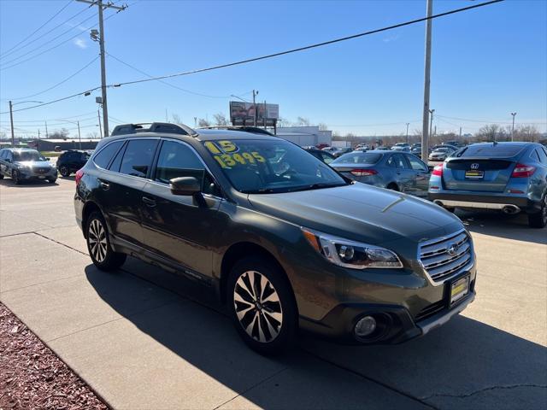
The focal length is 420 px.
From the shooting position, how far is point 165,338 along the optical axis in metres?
3.58

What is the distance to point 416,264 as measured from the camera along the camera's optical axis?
2.79 m

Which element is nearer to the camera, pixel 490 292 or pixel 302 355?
pixel 302 355

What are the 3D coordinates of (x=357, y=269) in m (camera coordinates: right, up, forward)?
(0.54, -0.42, 2.68)

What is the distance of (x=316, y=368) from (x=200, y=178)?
1.89 metres

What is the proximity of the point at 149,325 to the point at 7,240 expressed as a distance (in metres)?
4.94

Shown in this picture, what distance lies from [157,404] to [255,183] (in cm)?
187

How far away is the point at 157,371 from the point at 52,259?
382 cm

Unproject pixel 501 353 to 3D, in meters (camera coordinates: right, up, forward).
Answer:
(1.83, -1.19, 3.34)

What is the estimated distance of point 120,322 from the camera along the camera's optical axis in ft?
12.8

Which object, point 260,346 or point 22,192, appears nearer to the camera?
point 260,346

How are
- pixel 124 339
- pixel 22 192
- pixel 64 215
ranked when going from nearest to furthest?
pixel 124 339
pixel 64 215
pixel 22 192

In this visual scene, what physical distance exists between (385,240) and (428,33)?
16.0m

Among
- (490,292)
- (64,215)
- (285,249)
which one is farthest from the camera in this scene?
(64,215)

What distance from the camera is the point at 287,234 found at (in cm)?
292

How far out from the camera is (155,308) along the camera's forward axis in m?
4.21

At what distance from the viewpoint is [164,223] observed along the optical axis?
13.3 feet

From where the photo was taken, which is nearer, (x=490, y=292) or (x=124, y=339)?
(x=124, y=339)

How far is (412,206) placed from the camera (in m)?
3.59

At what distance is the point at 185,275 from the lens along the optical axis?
153 inches

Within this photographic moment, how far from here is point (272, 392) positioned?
2.79 m

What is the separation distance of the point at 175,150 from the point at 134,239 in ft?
3.71

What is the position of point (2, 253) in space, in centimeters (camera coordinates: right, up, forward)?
(-417, -74, 639)
